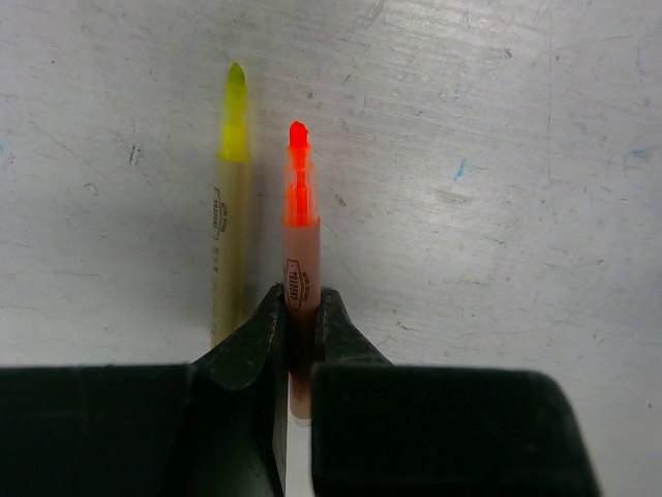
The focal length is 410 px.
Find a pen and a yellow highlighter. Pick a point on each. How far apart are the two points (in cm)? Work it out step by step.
Pen: at (300, 201), depth ≈ 10.8 cm
Yellow highlighter: at (233, 154), depth ≈ 12.4 cm
Offset across the image ≈ 2.7 cm
Depth offset = 12.4 − 10.8 = 1.6 cm
Total distance = √(offset across the image² + depth offset²) = √(2.7² + 1.6²) = 3.1 cm
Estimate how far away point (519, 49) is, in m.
0.113
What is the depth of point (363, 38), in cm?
11.2
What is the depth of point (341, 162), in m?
0.128
